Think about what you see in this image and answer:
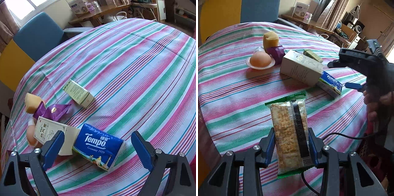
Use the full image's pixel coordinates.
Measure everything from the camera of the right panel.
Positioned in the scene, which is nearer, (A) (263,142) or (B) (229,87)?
(A) (263,142)

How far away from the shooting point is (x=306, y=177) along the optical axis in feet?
0.39

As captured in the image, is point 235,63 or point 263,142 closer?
point 263,142

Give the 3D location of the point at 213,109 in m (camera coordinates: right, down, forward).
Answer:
(-0.159, 0.020, 0.126)

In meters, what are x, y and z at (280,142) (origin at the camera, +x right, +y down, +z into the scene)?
(-0.018, 0.051, 0.097)

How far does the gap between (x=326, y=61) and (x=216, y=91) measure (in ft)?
1.31

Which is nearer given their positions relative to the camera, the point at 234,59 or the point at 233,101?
the point at 233,101

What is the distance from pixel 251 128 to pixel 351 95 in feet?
1.02

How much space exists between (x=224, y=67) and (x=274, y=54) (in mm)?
150

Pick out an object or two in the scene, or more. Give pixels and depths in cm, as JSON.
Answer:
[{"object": "jelly cup", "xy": [260, 60], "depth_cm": 19.6}, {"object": "cracker packet", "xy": [289, 128], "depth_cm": 10.4}, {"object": "white box", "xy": [302, 68], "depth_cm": 20.6}]

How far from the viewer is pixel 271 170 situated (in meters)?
0.11

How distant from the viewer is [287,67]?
0.21 m

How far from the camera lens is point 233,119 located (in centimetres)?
13.6

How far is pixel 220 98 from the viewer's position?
145 millimetres

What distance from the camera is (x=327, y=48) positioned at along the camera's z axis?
0.47m

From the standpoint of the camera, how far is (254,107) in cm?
16.1

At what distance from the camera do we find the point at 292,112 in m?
0.11

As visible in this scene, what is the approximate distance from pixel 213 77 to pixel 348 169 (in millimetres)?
296
